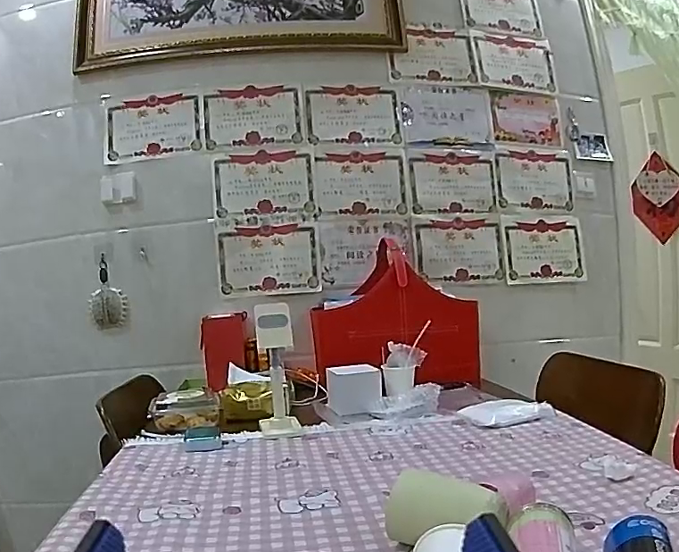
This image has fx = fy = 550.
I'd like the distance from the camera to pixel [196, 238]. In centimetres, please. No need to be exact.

147

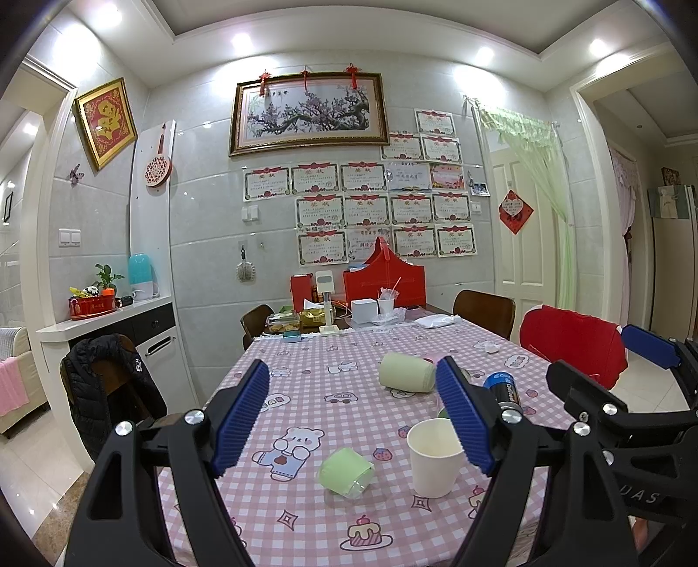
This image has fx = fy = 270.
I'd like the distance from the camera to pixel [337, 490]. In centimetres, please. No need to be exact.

25

